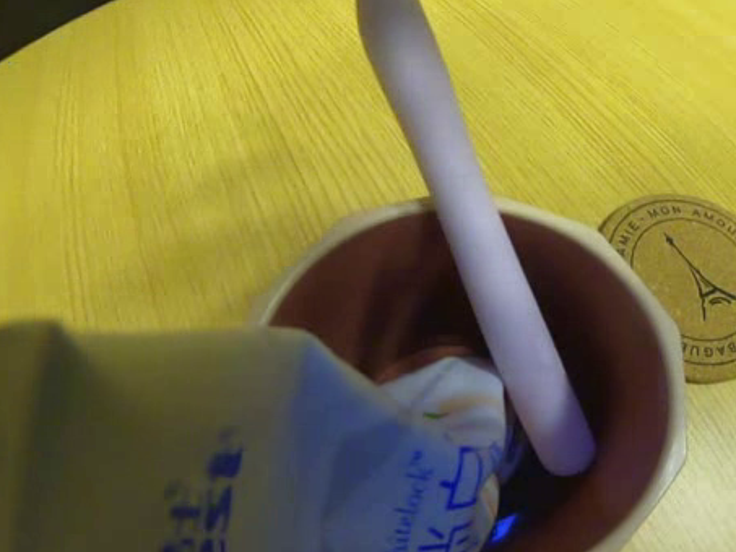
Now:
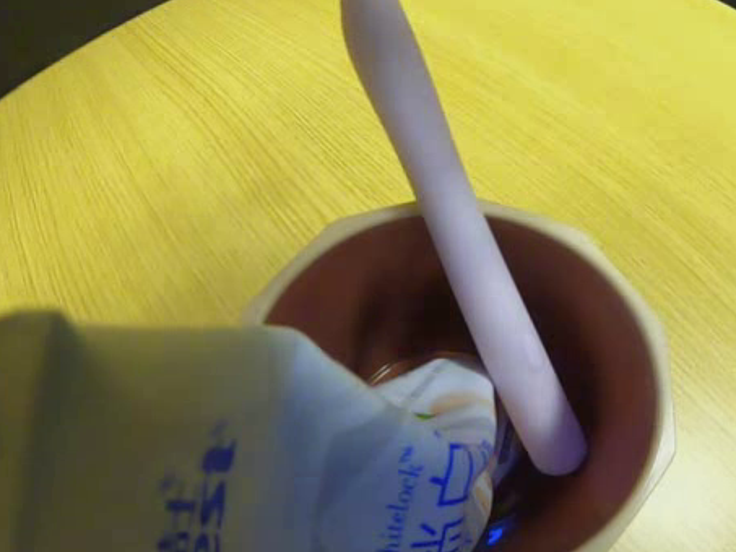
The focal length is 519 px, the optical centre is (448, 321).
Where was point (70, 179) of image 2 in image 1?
[302, 22]
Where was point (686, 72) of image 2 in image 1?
out of view
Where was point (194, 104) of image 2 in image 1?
out of view
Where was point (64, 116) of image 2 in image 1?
out of view
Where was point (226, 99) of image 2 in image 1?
out of view
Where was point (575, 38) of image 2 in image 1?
out of view
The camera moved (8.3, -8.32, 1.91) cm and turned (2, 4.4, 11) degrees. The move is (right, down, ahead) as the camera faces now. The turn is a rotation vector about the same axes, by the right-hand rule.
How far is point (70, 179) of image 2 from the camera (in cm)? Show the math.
Same point in image 1: (302, 22)
Lens distortion: too large to triangulate
Depth by eye: about 25.1 cm
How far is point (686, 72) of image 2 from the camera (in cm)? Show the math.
Same point in image 1: out of view, so can't triangulate
Depth by eye: about 29.1 cm
